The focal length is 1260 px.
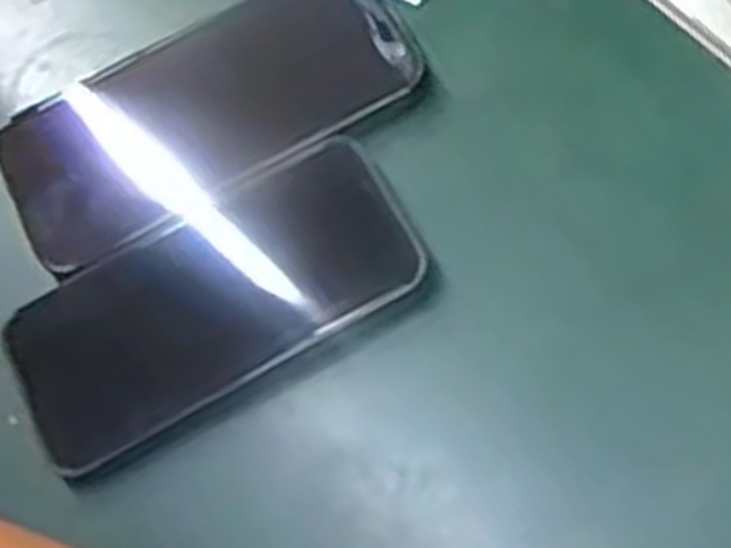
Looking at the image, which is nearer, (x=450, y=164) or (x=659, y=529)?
(x=659, y=529)

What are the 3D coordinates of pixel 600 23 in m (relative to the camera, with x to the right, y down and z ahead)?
(0.093, -0.099, 0.491)

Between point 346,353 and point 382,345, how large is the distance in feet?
0.043

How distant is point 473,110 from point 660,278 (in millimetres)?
106

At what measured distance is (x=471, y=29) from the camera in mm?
509

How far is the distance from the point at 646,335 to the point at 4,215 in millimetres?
251

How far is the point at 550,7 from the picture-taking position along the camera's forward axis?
1.651 feet

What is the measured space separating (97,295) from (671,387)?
213 millimetres

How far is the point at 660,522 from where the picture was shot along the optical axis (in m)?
0.405

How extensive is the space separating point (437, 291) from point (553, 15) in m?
0.127

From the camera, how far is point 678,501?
1.331 feet

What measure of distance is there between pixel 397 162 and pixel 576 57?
82 mm

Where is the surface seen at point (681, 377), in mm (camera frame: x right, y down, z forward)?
(108, 35, 419)

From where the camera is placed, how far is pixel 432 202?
0.479 metres

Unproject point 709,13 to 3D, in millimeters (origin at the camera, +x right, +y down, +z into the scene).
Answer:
(135, -103, 484)

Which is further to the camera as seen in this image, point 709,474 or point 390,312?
point 390,312

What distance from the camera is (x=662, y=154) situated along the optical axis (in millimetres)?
460

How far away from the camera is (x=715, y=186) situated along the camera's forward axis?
447mm

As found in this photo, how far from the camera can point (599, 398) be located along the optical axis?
42.5cm

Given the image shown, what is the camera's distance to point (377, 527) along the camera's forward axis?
0.421 metres

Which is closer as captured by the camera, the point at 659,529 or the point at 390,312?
the point at 659,529
